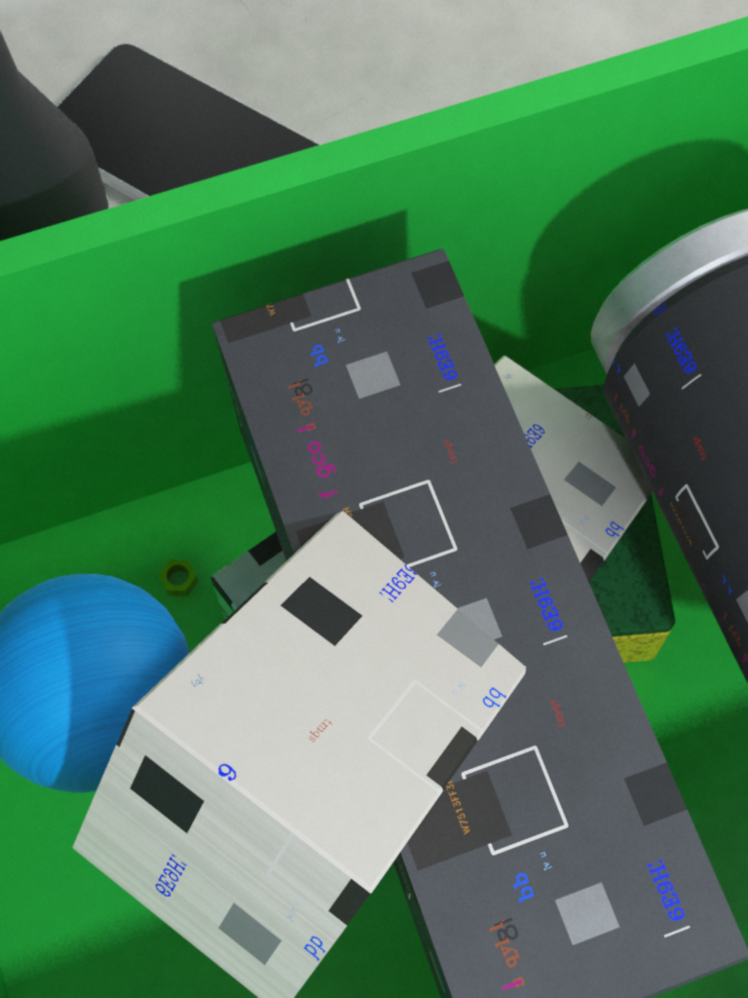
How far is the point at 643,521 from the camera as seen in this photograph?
49.3 cm

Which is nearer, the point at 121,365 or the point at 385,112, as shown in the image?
the point at 121,365

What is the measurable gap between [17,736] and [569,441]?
0.634 feet

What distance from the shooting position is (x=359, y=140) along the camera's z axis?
0.41m

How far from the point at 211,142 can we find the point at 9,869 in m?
0.33

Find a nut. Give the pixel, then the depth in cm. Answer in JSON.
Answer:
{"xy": [173, 568], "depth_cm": 52.7}

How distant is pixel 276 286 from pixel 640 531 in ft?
0.53

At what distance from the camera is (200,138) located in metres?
0.61

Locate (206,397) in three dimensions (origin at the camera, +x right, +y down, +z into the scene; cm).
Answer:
(-6.1, -3.7, 49.2)

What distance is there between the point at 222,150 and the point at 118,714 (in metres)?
0.34

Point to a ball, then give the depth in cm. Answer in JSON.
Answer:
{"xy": [78, 674], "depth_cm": 34.4}

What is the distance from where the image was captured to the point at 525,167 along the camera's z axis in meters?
0.43

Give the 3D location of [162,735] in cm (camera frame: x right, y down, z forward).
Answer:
(-4.7, 5.3, 29.9)

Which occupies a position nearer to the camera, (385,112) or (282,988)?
(282,988)

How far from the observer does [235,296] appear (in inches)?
17.38

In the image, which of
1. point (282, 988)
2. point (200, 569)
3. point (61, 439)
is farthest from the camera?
point (200, 569)

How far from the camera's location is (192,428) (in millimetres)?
508

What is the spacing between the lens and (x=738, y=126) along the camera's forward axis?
0.46m

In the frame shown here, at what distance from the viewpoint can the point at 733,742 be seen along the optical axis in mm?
500
